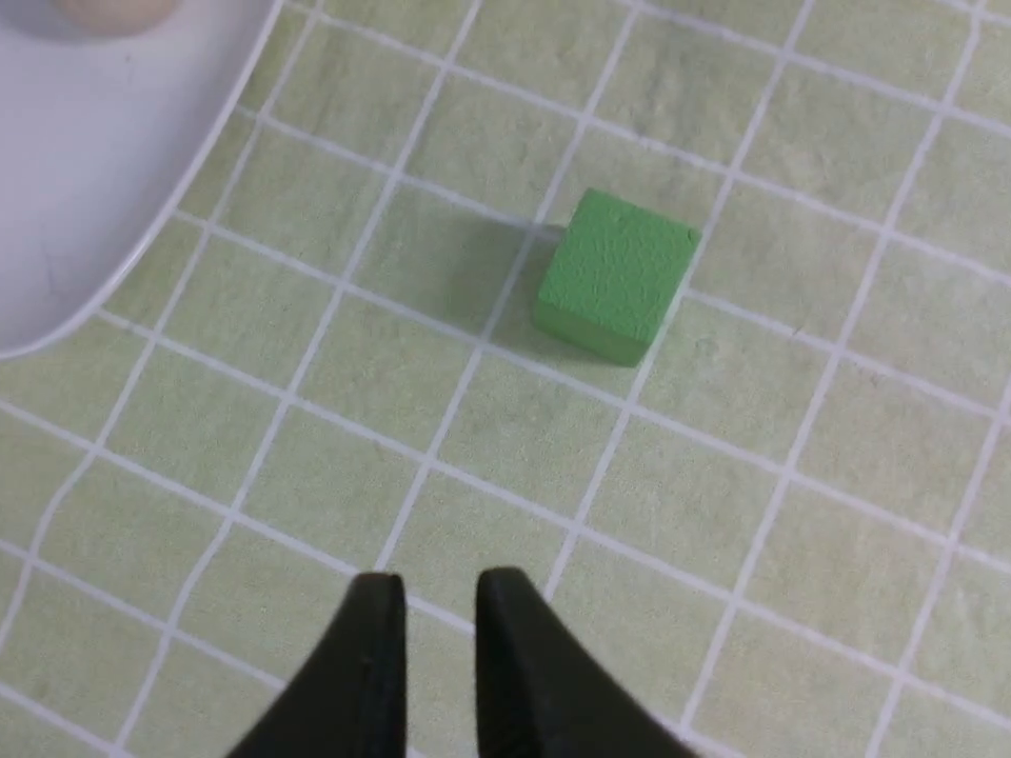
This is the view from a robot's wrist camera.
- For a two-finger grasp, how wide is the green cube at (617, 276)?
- About 3.5 centimeters
